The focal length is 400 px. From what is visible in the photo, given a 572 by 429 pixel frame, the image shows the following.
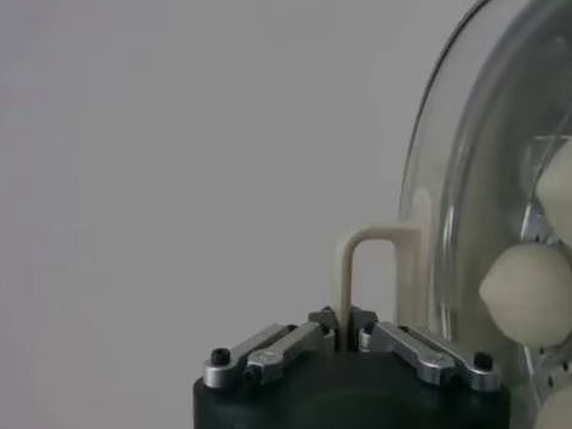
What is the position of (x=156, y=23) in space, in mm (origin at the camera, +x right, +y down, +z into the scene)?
(-164, -244, 527)

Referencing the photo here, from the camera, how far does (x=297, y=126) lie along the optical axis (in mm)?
522

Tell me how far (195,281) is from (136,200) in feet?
0.443

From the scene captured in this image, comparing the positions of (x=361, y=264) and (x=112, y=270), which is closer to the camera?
(x=361, y=264)

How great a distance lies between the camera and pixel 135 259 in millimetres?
562

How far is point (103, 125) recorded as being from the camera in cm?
55.1

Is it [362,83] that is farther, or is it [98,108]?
[98,108]

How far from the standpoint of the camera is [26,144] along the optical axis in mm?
566

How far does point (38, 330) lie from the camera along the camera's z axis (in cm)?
58.3

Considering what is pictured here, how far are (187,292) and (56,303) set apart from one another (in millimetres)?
184

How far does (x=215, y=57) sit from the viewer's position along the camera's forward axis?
1.718ft

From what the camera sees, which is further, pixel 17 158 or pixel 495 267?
pixel 17 158

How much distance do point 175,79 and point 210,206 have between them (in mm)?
171

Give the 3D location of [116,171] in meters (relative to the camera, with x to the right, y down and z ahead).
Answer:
(-0.224, -0.057, 0.556)

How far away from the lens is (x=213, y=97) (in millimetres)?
533

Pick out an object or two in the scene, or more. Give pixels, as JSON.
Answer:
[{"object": "glass cover", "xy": [445, 221]}]

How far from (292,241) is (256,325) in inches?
4.92

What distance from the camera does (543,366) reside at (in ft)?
0.922
